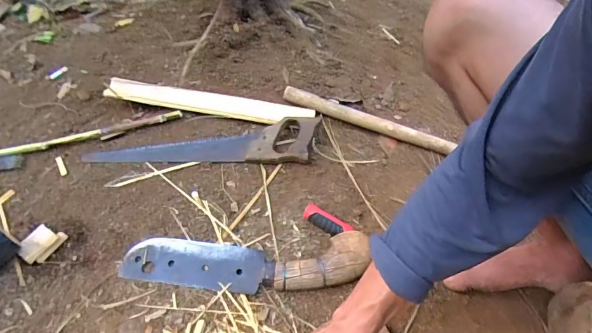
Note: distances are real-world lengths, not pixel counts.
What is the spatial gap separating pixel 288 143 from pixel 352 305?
1.285ft

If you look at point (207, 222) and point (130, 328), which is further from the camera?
point (207, 222)

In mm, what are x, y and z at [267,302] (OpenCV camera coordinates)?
(-41, 200, 586)

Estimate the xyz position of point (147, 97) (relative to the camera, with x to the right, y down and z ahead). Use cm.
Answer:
(-27.9, -13.1, 77.8)

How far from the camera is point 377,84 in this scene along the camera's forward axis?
908mm

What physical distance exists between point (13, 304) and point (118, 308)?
144 millimetres

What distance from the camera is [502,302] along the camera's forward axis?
2.068 ft

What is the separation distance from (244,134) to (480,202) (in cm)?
48.0

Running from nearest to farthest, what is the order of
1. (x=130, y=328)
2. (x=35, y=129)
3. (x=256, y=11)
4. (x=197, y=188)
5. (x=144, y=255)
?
(x=130, y=328)
(x=144, y=255)
(x=197, y=188)
(x=35, y=129)
(x=256, y=11)

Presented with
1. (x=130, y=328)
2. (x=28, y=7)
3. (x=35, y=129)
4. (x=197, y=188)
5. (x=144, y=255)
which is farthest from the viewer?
(x=28, y=7)

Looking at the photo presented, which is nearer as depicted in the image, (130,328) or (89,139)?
(130,328)

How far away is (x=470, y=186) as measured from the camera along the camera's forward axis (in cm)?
37.2

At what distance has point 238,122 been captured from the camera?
0.786 m

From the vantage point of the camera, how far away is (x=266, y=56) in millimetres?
871

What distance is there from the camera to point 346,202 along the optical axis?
689 mm

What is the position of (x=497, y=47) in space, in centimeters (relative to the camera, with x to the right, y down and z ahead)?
(20.9, -12.3, 40.2)

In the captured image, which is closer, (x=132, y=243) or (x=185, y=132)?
(x=132, y=243)

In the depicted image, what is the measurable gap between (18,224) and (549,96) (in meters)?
0.766

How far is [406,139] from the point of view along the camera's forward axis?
79.0 centimetres

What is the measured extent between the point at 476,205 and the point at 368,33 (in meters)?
0.812

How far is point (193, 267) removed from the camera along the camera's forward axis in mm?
612

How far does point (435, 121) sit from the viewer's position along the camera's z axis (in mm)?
852

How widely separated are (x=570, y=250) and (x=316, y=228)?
1.219 feet
